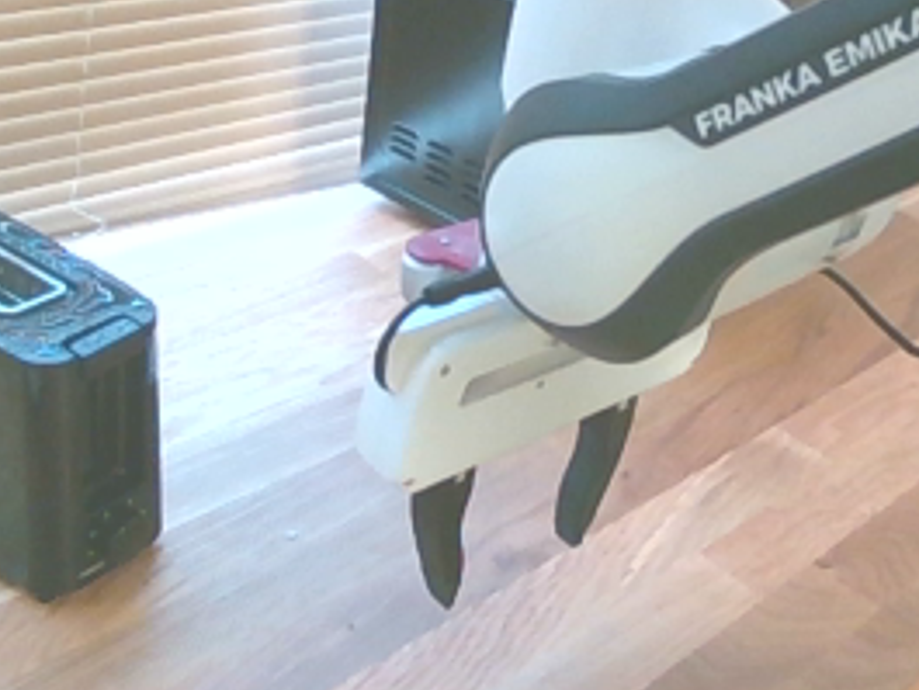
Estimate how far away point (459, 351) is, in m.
0.578
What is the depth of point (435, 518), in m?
0.648
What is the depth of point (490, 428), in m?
0.617
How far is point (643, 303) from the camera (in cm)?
44.4
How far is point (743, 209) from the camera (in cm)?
41.8
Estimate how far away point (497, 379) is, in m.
0.609
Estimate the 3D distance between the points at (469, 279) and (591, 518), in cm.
20.1
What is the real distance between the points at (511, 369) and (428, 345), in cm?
5.3
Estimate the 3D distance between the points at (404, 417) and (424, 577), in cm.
13.8
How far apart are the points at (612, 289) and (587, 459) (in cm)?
28.8
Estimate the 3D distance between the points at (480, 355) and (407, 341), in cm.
3.3
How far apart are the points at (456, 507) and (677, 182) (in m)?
0.272
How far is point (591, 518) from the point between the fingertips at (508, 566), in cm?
5.0
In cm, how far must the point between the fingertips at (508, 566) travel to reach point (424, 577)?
5.1
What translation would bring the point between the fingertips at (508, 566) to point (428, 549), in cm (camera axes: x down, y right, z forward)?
-2.1, -3.5, -4.7
